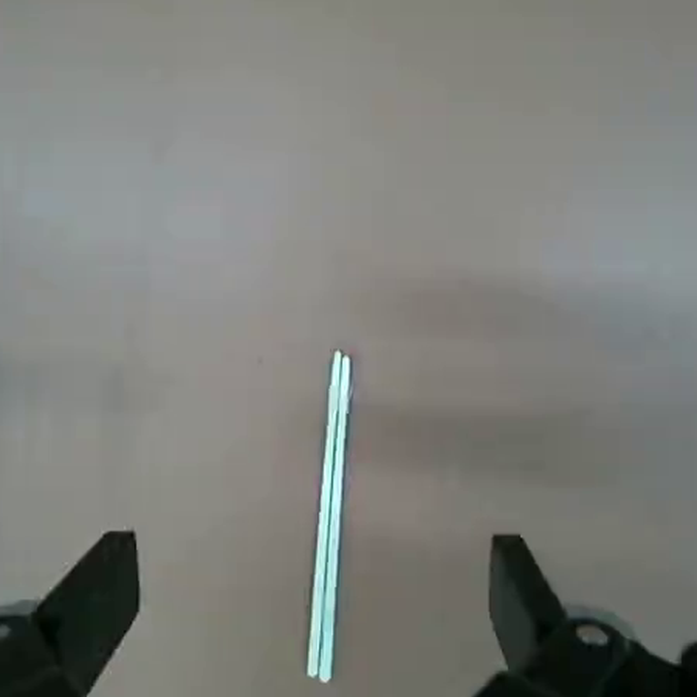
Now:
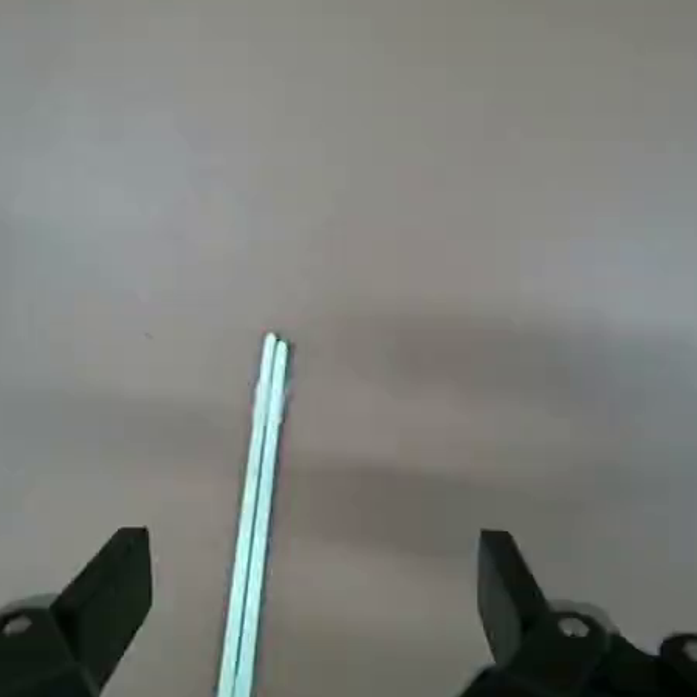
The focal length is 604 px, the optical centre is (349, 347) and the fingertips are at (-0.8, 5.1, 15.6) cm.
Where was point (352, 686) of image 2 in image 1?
[412, 590]
